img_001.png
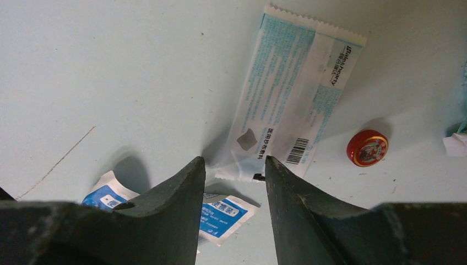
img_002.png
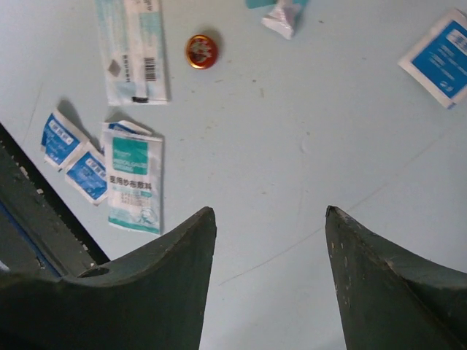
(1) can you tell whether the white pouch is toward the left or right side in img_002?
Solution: Left.
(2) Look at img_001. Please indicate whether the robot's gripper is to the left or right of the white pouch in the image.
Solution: Left.
